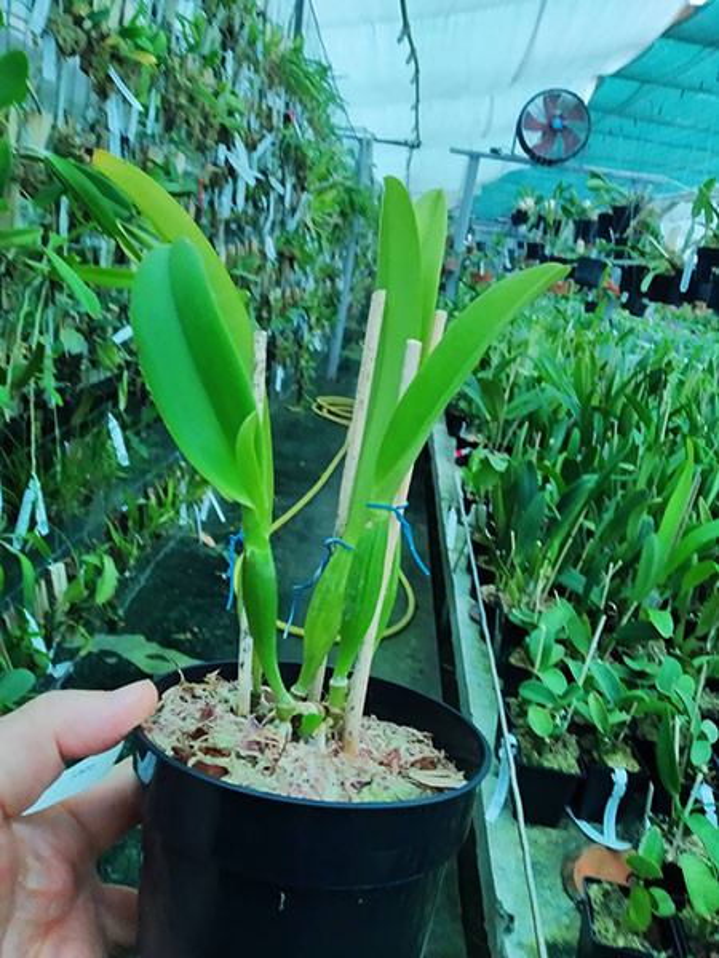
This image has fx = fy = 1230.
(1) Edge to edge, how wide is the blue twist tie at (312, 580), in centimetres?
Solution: 0.3 centimetres
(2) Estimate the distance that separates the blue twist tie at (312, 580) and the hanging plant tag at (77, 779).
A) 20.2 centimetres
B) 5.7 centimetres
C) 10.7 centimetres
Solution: C
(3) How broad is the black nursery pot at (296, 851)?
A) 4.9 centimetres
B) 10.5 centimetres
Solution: B
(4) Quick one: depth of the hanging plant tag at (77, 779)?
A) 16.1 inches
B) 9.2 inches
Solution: A
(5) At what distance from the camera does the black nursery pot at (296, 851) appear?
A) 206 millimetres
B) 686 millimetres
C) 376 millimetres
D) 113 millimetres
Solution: C
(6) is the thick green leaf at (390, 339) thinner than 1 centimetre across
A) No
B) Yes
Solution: A
